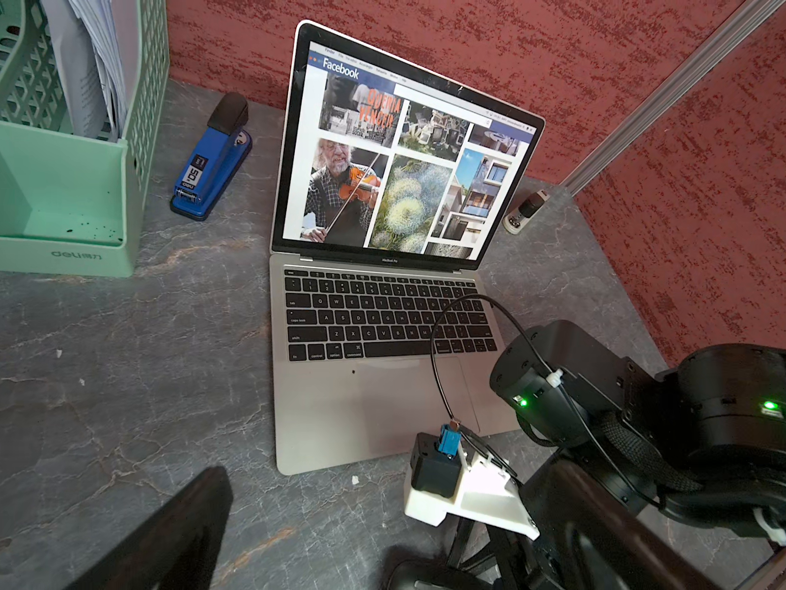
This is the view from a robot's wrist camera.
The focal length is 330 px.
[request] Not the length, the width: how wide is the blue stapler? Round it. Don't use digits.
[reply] Two inches
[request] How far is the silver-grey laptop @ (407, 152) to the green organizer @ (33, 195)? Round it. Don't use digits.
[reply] Fourteen inches
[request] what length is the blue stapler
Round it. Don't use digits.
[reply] Six inches
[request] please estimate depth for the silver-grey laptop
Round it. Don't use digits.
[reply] Fourteen inches
